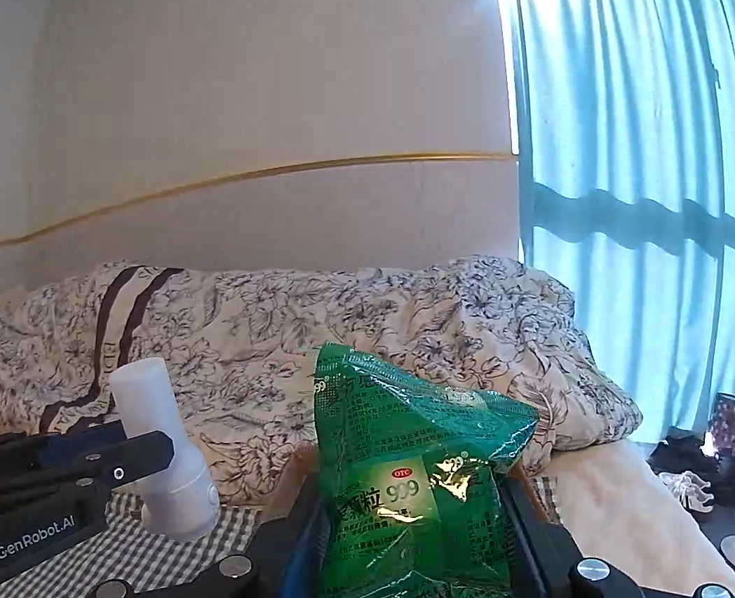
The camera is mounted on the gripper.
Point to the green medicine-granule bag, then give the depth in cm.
<414, 520>, 9 centimetres
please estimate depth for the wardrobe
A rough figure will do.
This image doesn't seem to have a wardrobe in it.
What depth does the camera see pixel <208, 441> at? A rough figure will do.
62 centimetres
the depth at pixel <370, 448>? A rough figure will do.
10 centimetres
